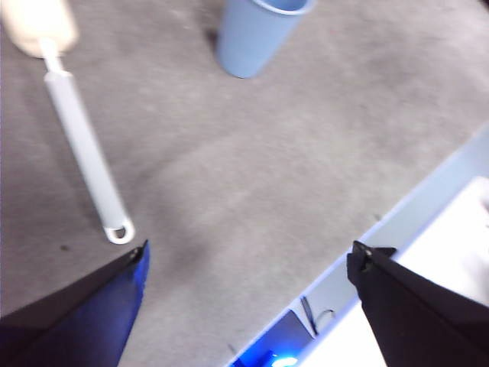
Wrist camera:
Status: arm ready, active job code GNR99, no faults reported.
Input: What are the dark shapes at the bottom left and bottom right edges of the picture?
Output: The gripper's fingers
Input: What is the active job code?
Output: GNR99
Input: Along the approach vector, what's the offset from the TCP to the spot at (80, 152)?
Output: About 0.172 meters.
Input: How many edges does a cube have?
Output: A cube has 12 edges.
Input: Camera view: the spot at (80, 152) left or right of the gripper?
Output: Left.
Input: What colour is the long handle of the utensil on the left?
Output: The handle is white.
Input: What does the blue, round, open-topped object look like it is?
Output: It looks like a cup.
